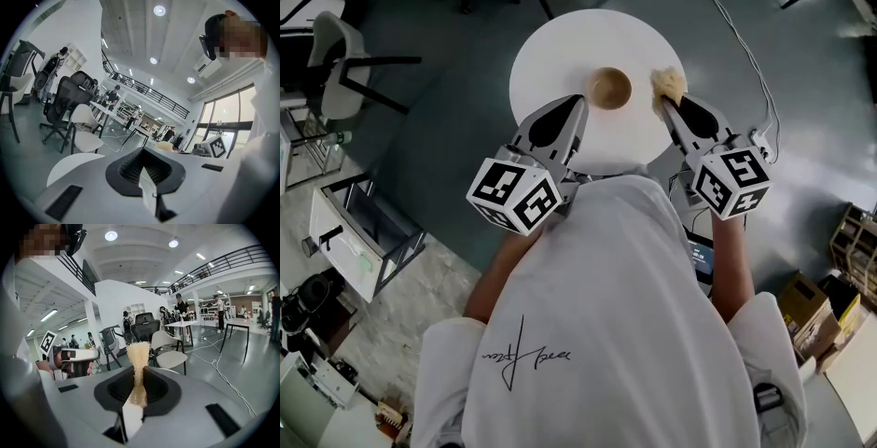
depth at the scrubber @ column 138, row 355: 0.3 feet
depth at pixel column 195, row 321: 4.7 feet
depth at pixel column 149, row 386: 0.3 feet
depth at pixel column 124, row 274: 13.0 feet
